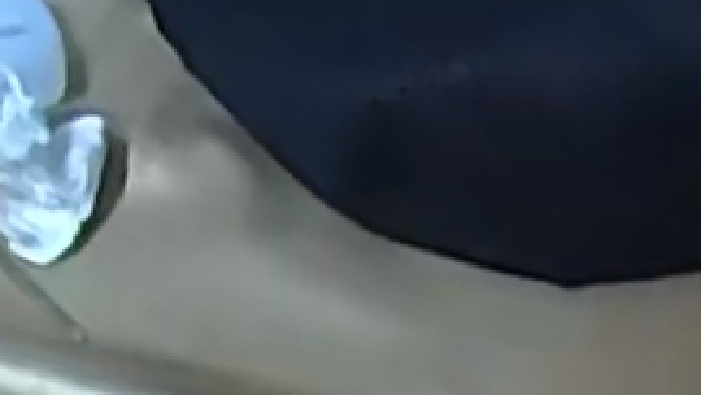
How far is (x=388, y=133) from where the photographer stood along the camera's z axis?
48.8cm

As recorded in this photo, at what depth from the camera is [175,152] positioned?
20.95 inches

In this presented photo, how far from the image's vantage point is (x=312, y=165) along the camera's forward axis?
505 millimetres

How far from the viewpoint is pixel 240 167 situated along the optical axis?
1.722 ft

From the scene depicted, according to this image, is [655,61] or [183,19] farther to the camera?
[183,19]

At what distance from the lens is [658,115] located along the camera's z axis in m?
0.477

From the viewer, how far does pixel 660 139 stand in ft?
1.573

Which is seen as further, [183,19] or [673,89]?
[183,19]

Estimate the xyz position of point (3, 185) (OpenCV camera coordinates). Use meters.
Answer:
(-0.099, -0.003, 0.503)

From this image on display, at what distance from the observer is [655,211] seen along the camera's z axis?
1.609 ft

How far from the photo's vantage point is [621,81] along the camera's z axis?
475mm

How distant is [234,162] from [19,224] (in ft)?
0.217

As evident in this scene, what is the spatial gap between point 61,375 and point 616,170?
162mm

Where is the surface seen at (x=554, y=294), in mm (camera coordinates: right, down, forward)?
(56, 27, 482)

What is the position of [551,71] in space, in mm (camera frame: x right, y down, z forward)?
(54, -34, 474)

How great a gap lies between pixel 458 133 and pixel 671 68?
0.060m

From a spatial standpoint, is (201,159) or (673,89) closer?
(673,89)

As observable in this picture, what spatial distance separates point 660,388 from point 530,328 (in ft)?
0.132

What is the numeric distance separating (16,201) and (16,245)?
0.013m

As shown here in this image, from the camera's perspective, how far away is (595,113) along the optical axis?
1.567 ft

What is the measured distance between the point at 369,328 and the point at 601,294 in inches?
2.55
